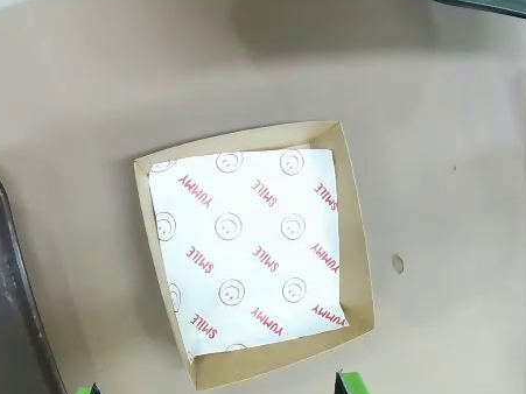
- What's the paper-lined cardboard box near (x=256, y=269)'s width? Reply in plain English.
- Something like 13.4 cm.
